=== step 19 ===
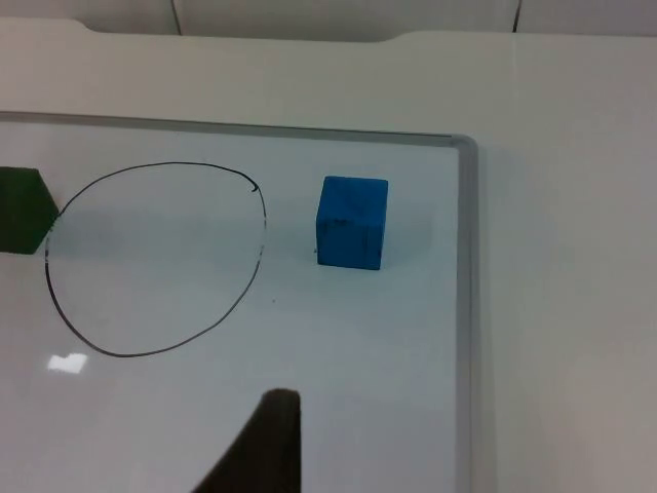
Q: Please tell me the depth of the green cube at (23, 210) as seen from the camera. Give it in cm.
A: approx. 48.3 cm
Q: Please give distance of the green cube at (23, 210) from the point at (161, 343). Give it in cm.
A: approx. 15.7 cm
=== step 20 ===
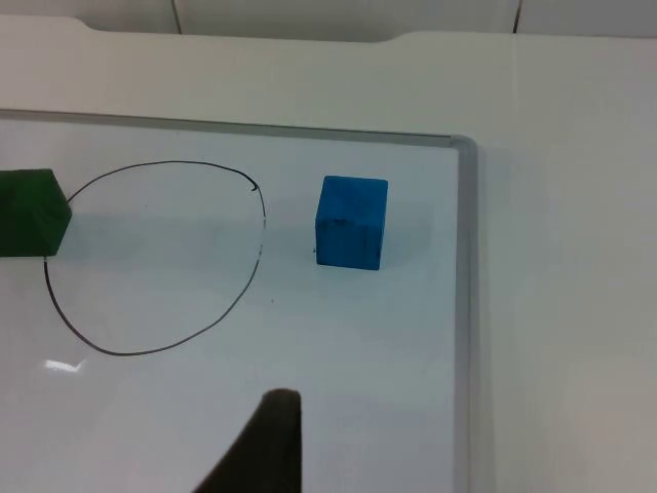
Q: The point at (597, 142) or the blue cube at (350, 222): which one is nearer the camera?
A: the blue cube at (350, 222)
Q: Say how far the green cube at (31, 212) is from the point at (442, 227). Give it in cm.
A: approx. 31.3 cm
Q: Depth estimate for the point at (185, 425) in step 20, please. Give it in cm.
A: approx. 39.8 cm
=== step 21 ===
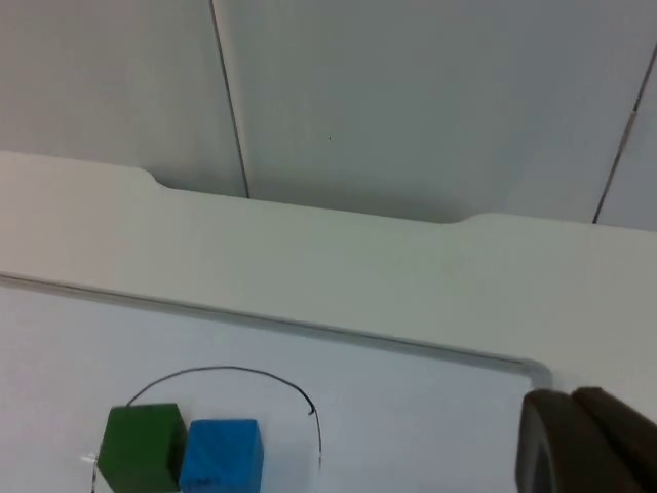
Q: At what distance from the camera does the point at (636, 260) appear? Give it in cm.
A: approx. 63.3 cm
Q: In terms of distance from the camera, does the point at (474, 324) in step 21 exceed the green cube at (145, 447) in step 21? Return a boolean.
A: true
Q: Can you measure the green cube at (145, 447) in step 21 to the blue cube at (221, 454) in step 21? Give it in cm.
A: approx. 5.5 cm
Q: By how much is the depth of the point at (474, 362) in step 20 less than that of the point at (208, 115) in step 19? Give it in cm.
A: 20.1 cm
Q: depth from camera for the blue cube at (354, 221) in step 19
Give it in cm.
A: approx. 44.1 cm
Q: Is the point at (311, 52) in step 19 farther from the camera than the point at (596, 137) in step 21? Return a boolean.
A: true
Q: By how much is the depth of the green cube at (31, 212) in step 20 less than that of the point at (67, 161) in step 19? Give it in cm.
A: 11.5 cm
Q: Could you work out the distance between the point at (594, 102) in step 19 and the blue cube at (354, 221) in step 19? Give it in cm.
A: approx. 32.1 cm
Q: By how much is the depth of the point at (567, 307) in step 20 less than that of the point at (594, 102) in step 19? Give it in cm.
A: 16.0 cm
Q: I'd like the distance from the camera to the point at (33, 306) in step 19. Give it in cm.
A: approx. 46.9 cm
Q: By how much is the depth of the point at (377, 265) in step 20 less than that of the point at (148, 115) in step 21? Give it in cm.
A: 24.4 cm
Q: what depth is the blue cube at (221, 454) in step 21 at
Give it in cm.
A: approx. 44.0 cm
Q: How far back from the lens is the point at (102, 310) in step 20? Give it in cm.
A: approx. 46.2 cm
